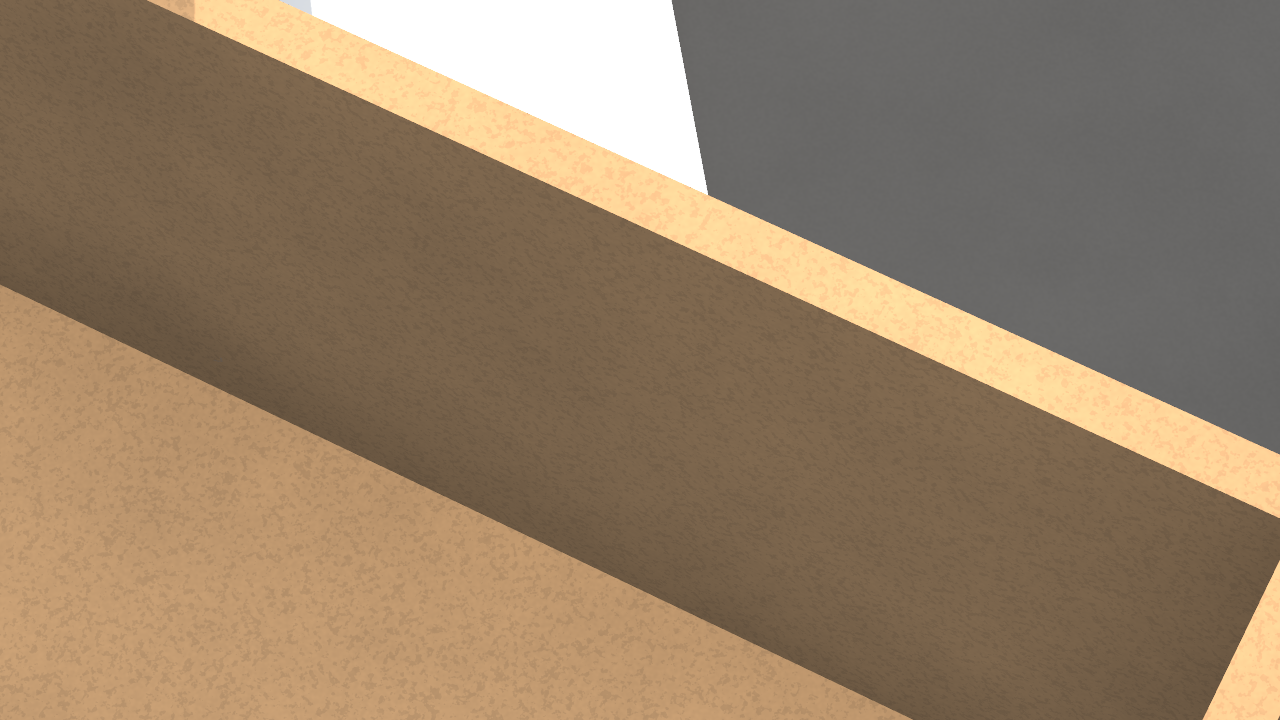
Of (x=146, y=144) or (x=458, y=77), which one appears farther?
(x=458, y=77)

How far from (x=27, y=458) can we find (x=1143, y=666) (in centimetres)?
18.7

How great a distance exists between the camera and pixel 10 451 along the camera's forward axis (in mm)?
653

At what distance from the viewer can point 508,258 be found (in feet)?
1.862

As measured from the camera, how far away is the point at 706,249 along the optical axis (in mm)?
539

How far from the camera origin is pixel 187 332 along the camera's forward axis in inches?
25.41

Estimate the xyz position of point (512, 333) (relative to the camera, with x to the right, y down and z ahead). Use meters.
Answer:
(-0.018, -0.004, 0.587)

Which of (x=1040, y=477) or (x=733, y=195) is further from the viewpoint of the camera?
(x=733, y=195)

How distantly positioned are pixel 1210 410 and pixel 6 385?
195mm

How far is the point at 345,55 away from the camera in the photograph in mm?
551

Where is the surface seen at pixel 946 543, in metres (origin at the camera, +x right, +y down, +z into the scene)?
(0.043, 0.026, 0.576)

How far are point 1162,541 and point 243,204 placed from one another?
0.145 metres

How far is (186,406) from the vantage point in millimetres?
657

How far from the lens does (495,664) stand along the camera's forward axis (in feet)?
2.092

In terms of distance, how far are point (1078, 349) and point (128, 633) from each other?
161 mm

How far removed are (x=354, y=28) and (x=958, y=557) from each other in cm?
17.1

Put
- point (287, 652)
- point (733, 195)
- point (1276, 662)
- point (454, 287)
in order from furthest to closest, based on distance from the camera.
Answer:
point (733, 195), point (287, 652), point (454, 287), point (1276, 662)

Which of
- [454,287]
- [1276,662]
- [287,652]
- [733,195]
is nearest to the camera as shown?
[1276,662]

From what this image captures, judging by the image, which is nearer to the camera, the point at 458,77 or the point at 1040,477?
the point at 1040,477

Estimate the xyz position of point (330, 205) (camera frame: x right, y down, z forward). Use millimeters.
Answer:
(-44, -22, 581)

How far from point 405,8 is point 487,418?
10.6 centimetres

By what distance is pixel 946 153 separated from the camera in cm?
68.6

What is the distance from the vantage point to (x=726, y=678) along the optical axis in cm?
63.7
